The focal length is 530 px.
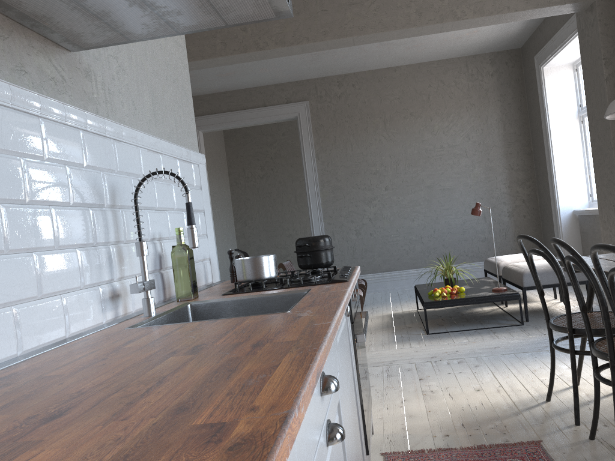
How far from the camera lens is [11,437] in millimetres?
674

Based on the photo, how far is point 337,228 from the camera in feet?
26.2

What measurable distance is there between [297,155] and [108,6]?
29.6 feet

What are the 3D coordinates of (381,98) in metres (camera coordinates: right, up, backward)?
(0.75, 1.95, -7.88)

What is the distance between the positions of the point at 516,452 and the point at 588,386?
3.12 ft

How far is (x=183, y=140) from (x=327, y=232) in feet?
17.9

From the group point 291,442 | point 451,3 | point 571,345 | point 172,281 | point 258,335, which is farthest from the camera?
point 451,3

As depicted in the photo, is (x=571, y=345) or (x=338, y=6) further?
(x=338, y=6)

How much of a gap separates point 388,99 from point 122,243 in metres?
6.58

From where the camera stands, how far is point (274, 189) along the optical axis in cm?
1044

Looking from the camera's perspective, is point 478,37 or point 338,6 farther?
point 478,37

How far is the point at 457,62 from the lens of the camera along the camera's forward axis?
777 cm

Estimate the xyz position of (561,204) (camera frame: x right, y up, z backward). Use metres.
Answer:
(2.97, 0.33, -6.84)

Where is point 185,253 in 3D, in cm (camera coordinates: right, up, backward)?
(-55, -9, -202)

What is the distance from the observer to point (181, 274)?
6.63 feet

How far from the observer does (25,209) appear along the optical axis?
1.31 m

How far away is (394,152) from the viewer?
7882mm

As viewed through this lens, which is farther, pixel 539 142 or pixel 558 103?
pixel 539 142

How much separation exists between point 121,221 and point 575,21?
5456 mm

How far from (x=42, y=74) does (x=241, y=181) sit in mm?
9047

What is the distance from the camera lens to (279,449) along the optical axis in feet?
1.81

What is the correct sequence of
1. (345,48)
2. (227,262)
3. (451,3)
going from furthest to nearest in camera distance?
(227,262) > (345,48) > (451,3)

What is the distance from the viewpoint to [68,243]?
1.47 metres
